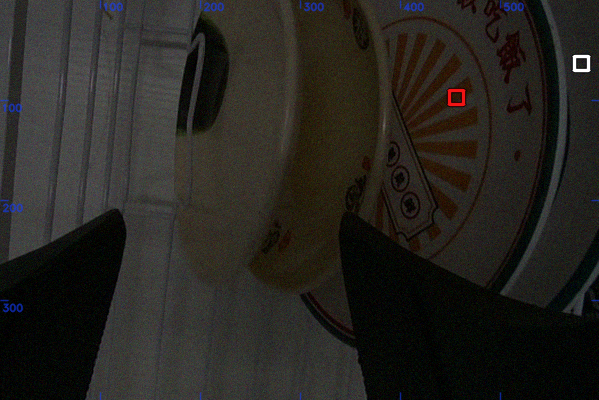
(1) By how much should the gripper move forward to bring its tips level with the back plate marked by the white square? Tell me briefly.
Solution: Something like 2.4 centimeters.
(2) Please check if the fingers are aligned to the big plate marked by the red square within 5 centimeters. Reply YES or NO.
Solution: NO
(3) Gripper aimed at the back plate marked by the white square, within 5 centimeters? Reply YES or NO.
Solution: NO
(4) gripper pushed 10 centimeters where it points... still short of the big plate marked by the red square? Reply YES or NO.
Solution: NO
